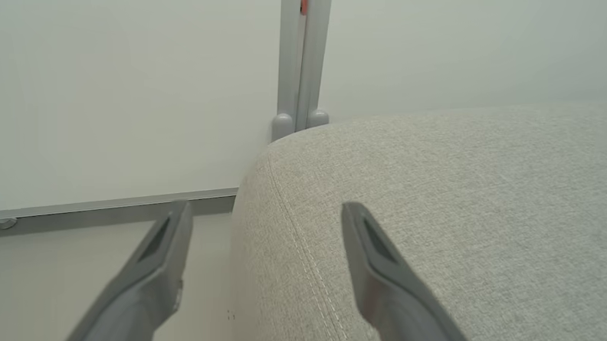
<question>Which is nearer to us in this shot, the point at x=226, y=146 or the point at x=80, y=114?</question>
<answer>point at x=80, y=114</answer>
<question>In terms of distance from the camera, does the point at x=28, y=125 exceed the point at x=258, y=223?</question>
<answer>yes</answer>
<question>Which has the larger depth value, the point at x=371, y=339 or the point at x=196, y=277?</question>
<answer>point at x=196, y=277</answer>
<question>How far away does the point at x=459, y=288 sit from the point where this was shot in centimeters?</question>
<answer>23.0</answer>
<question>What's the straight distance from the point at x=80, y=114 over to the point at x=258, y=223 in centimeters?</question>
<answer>45.4</answer>
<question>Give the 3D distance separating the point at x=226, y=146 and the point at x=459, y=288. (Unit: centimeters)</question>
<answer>56.1</answer>
